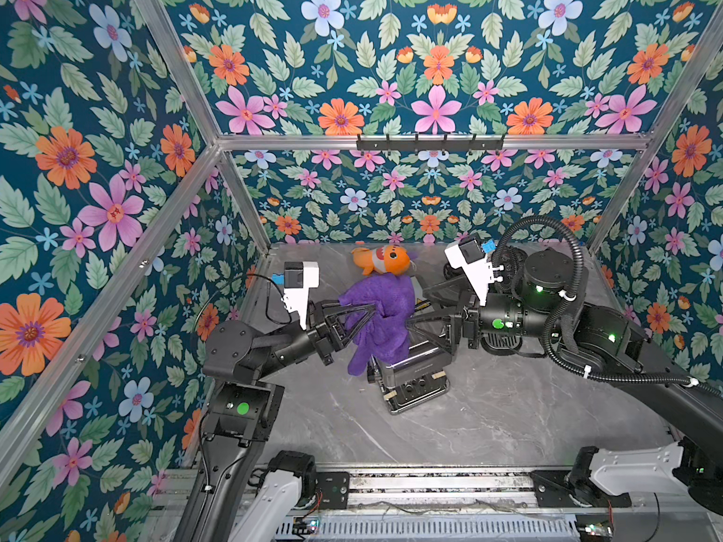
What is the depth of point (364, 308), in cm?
51.9
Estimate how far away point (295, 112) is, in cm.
89.8
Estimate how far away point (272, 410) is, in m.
0.473
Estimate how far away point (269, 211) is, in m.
1.151
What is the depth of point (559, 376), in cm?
92.4
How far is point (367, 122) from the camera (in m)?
0.917
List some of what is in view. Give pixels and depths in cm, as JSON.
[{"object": "black hook rail", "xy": [474, 144], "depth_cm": 93.3}]
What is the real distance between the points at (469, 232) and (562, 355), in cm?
85.0
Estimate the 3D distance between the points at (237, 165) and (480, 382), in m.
0.936
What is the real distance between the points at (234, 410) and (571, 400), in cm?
78.5
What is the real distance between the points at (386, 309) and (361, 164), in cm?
64.0
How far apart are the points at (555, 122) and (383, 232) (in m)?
0.628
